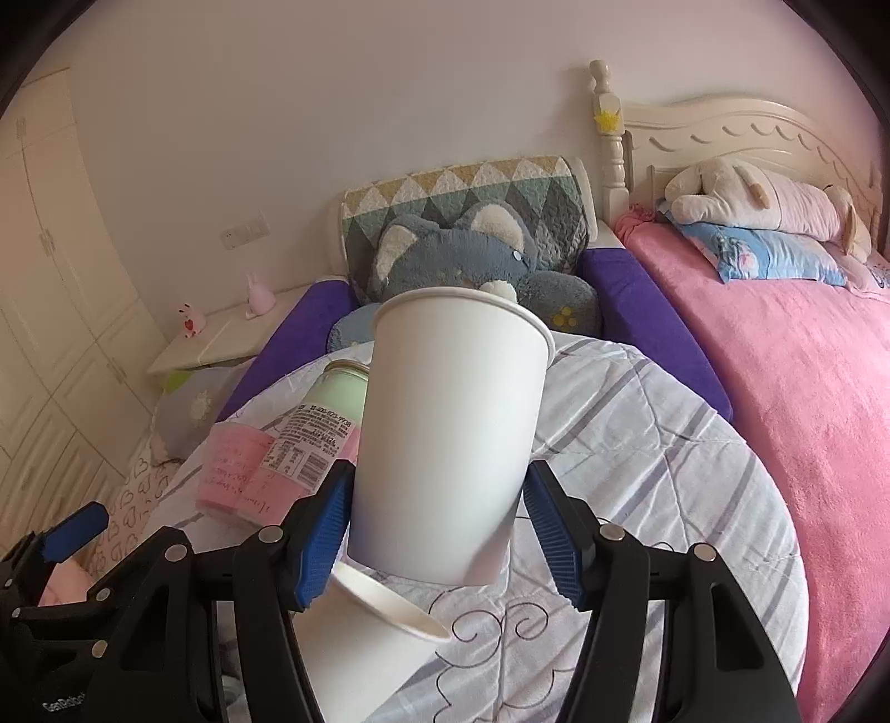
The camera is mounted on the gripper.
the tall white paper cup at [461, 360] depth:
9.4 cm
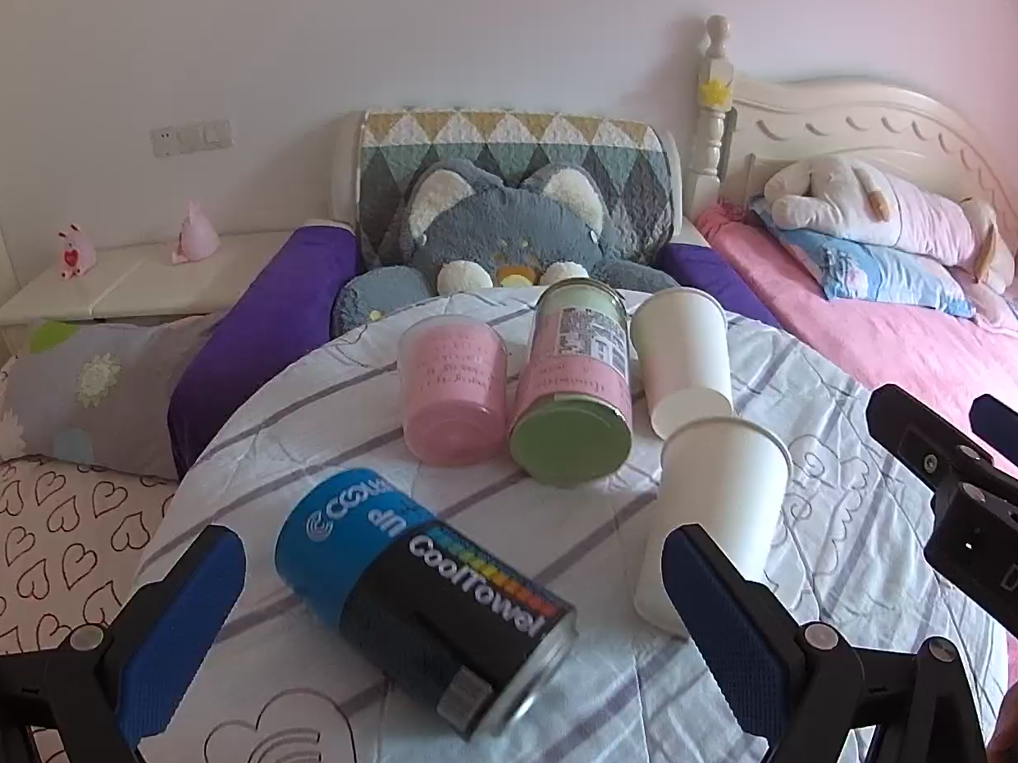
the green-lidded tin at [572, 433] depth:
25.1 cm
